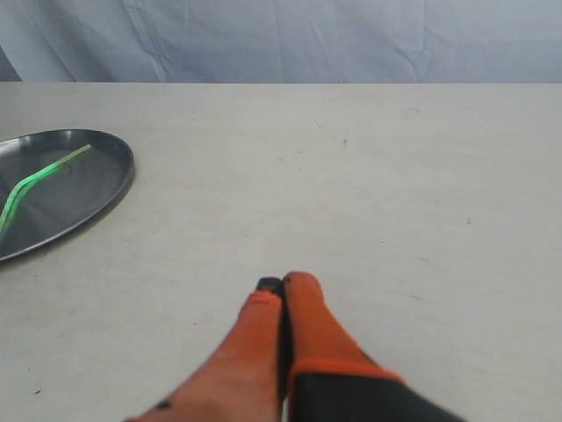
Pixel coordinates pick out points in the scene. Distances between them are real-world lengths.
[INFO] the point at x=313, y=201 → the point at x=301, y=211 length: 2.0 centimeters
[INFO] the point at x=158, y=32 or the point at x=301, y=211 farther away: The point at x=158, y=32
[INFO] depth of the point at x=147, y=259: 39.2 centimeters
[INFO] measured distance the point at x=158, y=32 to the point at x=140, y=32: 3.8 centimeters
